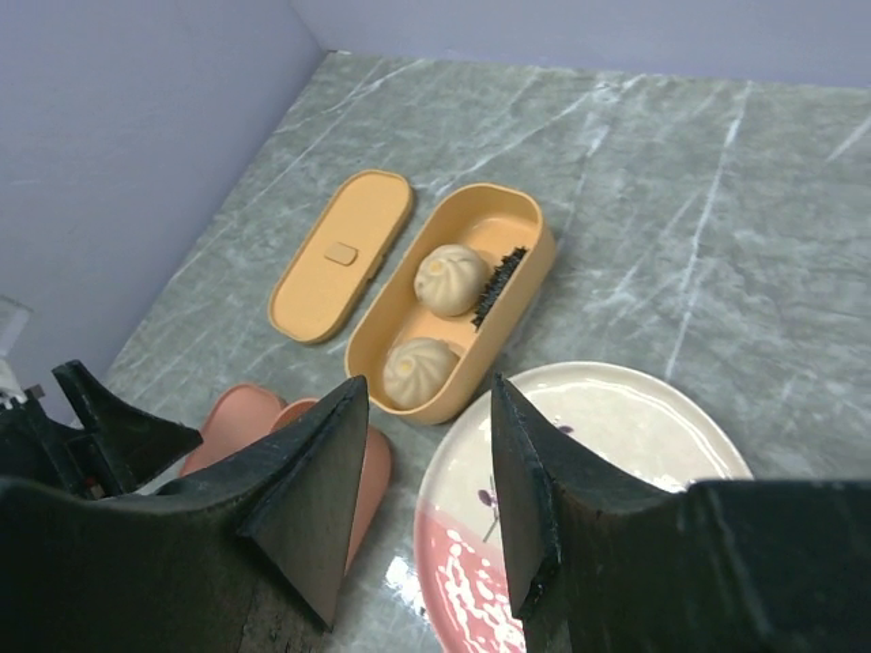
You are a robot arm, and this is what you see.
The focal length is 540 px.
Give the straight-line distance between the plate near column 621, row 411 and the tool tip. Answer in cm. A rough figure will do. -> 22 cm
